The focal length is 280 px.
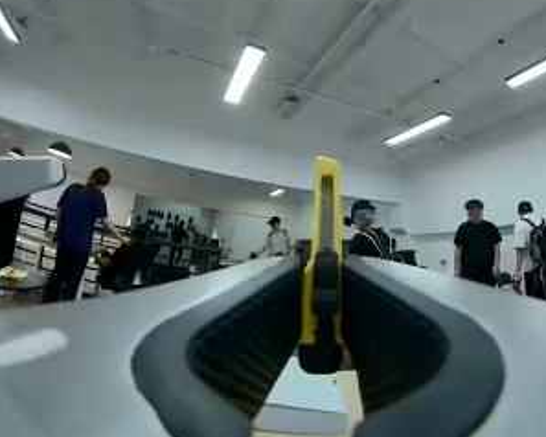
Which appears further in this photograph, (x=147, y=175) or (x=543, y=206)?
(x=147, y=175)

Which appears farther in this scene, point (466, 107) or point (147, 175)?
point (147, 175)

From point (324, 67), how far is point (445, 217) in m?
3.57

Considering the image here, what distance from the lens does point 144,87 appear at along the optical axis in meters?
4.04

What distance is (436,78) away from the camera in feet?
9.89

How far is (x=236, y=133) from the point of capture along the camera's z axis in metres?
4.58

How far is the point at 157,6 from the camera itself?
2.69m

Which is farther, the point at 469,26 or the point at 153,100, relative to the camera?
the point at 153,100

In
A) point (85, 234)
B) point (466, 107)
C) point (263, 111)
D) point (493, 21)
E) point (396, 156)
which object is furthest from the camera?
point (396, 156)

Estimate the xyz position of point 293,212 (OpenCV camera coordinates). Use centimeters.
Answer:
(48.2, -14.5, 688.9)

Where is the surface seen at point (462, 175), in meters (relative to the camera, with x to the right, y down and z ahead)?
(3.304, -0.570, 4.211)

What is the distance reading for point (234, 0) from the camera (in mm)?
2498

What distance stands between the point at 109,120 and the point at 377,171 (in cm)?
502.6

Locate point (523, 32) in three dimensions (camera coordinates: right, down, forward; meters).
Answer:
(2.796, -1.870, 1.831)

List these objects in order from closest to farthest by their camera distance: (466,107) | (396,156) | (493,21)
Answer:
(493,21)
(466,107)
(396,156)

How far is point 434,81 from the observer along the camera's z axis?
10.155 feet

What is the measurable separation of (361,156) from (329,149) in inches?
29.59

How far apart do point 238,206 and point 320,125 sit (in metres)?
2.73

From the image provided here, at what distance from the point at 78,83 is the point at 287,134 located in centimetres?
363.0

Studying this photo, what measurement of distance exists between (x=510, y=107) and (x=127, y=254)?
562.7cm

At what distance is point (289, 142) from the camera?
16.101 feet

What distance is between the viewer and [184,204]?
6600mm

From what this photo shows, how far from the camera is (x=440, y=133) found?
14.093 feet
